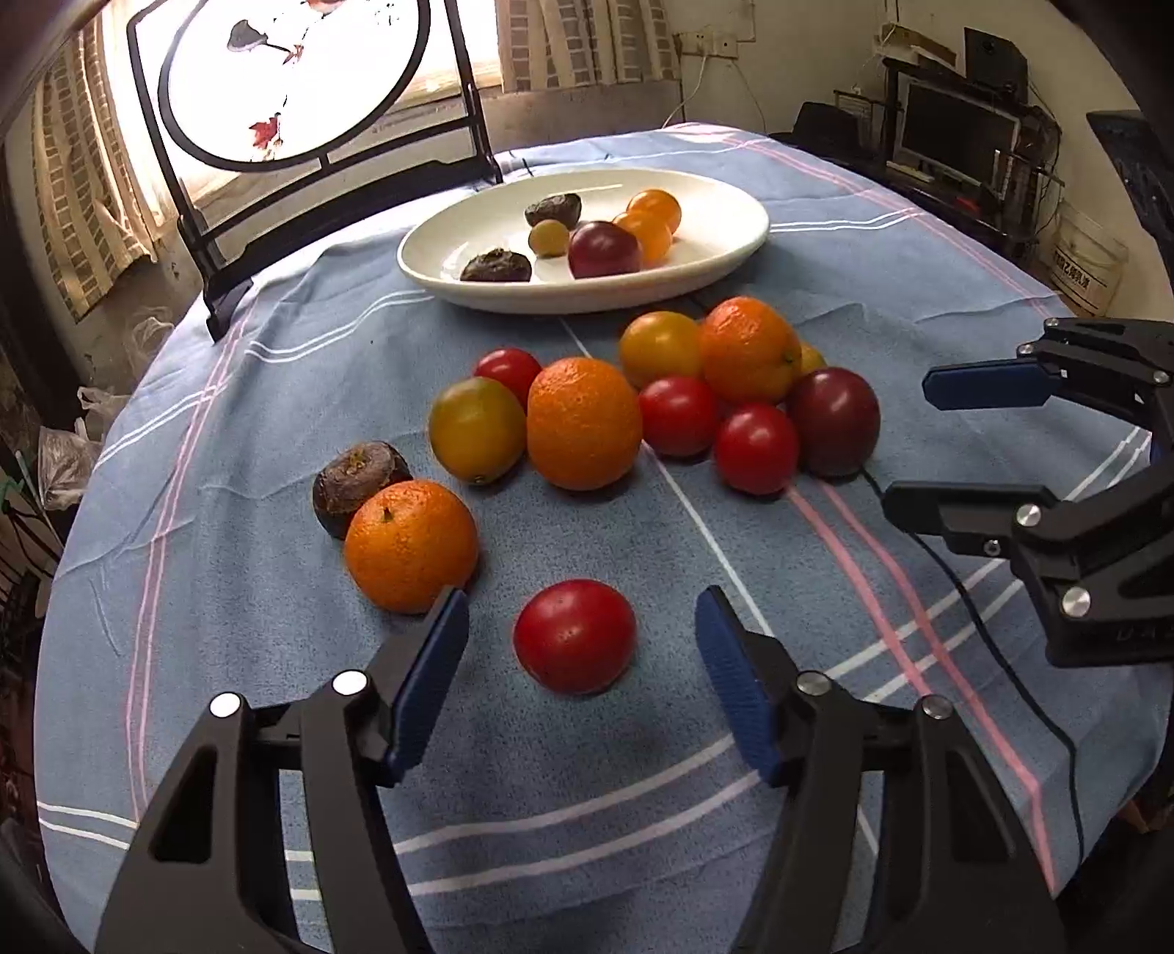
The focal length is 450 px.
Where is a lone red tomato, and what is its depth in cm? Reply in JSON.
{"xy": [574, 635], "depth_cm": 10.3}
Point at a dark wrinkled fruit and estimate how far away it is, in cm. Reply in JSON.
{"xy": [353, 481], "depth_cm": 15.1}
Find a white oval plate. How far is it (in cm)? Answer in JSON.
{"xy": [588, 298], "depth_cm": 20.2}
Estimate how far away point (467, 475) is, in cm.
15.5
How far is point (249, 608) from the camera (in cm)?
14.0
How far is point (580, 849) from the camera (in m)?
0.09
